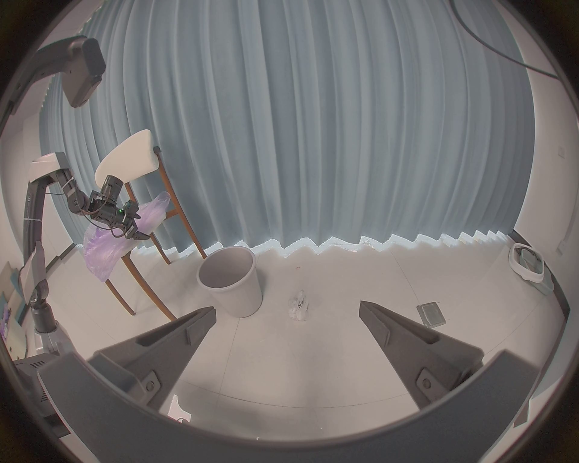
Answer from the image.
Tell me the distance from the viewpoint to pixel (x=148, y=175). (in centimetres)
about 66.9 centimetres
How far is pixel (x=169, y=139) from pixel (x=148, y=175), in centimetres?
about 23.9 centimetres
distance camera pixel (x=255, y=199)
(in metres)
about 0.822 metres
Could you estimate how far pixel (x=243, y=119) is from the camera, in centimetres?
about 58.2 centimetres
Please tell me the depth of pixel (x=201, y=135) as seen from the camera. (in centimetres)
about 63.4 centimetres
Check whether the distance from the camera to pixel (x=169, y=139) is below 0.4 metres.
no
